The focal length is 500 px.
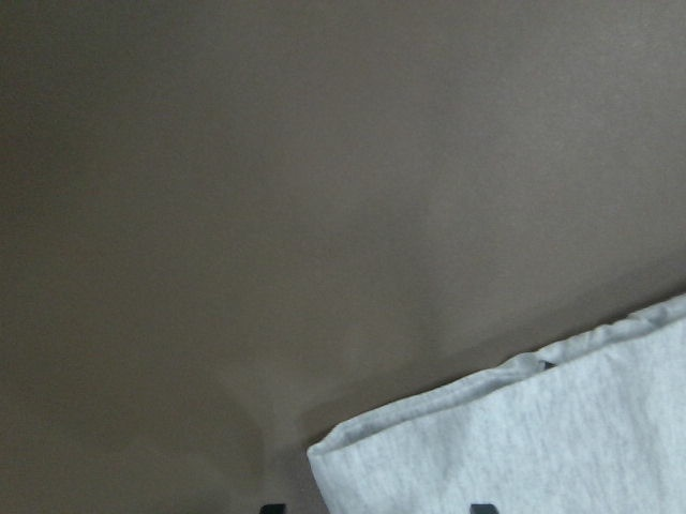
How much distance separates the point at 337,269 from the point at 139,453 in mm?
87

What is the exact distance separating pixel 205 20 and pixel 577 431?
19.3 cm

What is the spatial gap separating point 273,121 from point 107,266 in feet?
0.229

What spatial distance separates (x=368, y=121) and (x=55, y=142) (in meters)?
0.098

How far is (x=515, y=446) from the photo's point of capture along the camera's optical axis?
0.181 metres

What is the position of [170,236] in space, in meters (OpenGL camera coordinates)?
(-0.055, 0.008, -0.158)

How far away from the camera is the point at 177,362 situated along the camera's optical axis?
0.526 ft

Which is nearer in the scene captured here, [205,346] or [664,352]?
[205,346]

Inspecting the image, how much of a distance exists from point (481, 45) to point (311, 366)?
0.127 m

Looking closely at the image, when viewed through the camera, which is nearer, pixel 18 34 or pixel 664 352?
pixel 18 34

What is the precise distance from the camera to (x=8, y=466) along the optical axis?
15.2 centimetres

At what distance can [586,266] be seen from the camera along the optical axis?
0.188 meters

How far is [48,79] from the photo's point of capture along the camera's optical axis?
15.0 centimetres

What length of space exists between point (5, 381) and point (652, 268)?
0.754 ft

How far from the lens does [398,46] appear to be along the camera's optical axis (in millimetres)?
170

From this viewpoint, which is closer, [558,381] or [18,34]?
[18,34]

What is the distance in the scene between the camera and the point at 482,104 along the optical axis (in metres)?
0.177

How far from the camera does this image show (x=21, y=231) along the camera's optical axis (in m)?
0.150

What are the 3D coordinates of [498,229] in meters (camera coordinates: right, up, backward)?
(0.056, 0.011, -0.180)

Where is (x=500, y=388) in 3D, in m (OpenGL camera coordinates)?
(0.056, -0.046, -0.179)

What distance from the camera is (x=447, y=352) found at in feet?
0.585
